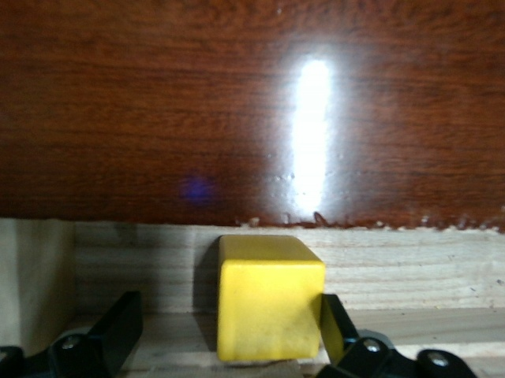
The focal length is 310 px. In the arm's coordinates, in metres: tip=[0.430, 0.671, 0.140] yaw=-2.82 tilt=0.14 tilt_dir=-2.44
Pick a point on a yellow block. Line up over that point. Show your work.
Yellow block: pixel (271, 275)
Where the gripper would land: (234, 301)
Gap right in the picture ≈ 0.015 m
Gap up in the picture ≈ 0.021 m
Picture right, in the arm's axes = (cos(yaw), sin(yaw)) = (cos(-2.82), sin(-2.82)) = (-0.949, -0.316)
Picture up, in the arm's axes = (-sin(yaw), cos(yaw)) = (0.316, -0.949)
Move = gap right × picture right + gap up × picture up = 0.015 × (-0.949, -0.316) + 0.021 × (0.316, -0.949) = (-0.008, -0.025) m
Target = tip + move = (0.430, 0.671) + (-0.008, -0.025) = (0.422, 0.646) m
Distance to move = √((-0.008)² + (-0.025)²) = 0.026 m
Lined up before the move (within 0.02 m)? 0.026 ≥ 0.02, so no
